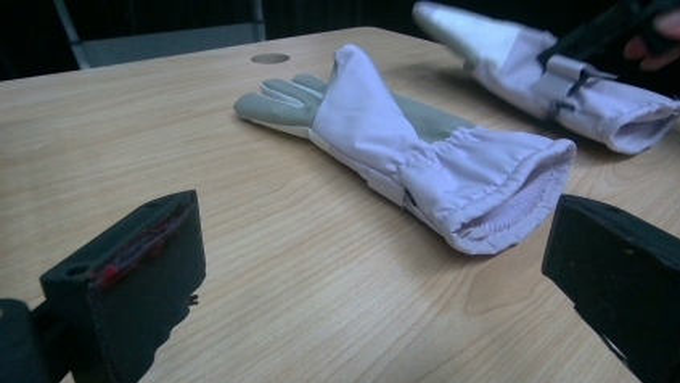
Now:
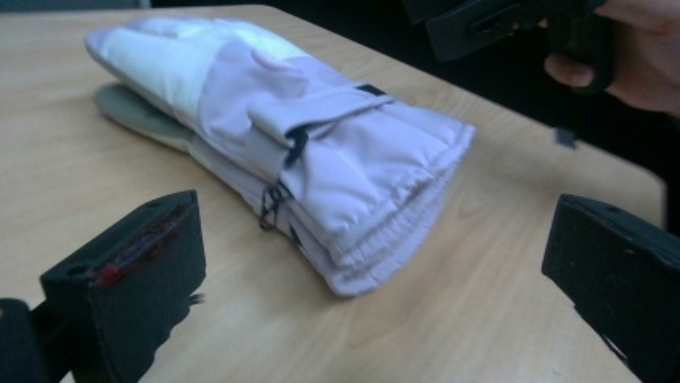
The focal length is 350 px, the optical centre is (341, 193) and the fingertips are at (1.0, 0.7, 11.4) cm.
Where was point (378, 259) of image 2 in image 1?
[496, 231]
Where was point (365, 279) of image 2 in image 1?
[485, 244]
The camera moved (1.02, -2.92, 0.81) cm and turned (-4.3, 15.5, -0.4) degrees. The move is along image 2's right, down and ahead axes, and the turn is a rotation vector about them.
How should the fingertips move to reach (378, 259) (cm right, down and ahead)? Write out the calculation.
Match in image 1: (496, 231)
Lens distortion: small
Without the rotation = (496, 231) rotated by (4.3, -15.5, 0.4) degrees = (392, 203)
Disparity in y = 203 - 259 = -56 px
Pixels from centre = 203 - 193 = 10 px
Depth = (focal length * move down - pixels from centre * move ahead) / disparity = (350 * (-2.92) - 10 * 0.81) / (-56) = (-1022 - 8.1) / (-56) = -1030.1 / (-56) = 18.4 cm
Right of the camera = (x - centre x) * depth / focal length = (378 - 341) * 18.4 / 350 = 1.9 cm
Down from the camera = (y - centre y) * depth / focal length = (259 - 193) * 18.4 / 350 = 3.5 cm
Offset = (right, down, depth) - fingertips = (1.9, 3.5, 18.4) - (1.0, 0.7, 11.4) = (0.9, 2.8, 7.0) cm
Between the fingers? no
